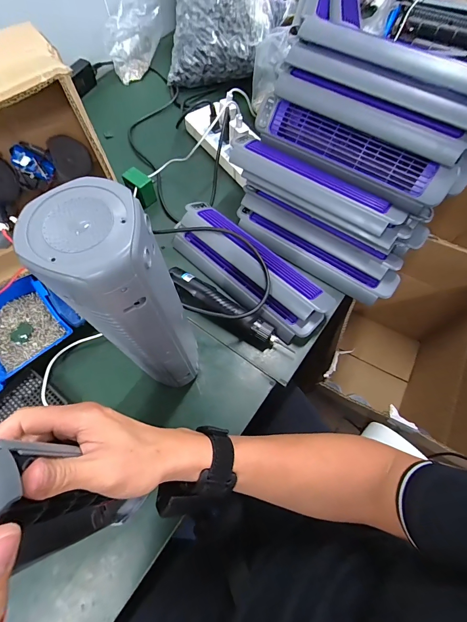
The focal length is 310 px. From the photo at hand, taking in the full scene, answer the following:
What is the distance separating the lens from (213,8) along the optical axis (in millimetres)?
672

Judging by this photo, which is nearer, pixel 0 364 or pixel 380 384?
pixel 0 364

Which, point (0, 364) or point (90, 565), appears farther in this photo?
point (0, 364)

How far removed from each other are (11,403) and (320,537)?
1.525ft

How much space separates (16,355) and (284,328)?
0.407m

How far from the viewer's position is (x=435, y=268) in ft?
3.355

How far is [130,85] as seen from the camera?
787 millimetres

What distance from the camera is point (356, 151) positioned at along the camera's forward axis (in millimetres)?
451

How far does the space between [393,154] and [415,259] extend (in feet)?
2.484

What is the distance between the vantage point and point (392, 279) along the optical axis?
1.645 feet

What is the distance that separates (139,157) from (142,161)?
15 mm

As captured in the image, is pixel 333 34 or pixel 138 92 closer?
pixel 333 34

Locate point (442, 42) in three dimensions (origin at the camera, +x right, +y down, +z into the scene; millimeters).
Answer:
(516, -664, 767)

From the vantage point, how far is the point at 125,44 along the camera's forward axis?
0.780 m

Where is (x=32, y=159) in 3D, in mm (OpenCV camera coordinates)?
(-370, -279, 571)

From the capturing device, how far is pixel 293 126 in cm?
48.3

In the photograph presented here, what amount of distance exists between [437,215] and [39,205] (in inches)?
65.01

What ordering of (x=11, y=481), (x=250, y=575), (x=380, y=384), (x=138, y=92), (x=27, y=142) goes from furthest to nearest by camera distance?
(x=380, y=384) → (x=138, y=92) → (x=27, y=142) → (x=250, y=575) → (x=11, y=481)

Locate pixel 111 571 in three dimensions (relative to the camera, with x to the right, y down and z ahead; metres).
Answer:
(-0.147, 0.314, 0.373)

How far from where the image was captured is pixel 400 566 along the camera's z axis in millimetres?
309

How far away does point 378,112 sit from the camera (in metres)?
0.446

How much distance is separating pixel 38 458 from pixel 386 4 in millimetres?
1175

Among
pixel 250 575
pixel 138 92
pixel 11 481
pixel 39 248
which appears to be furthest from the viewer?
pixel 138 92
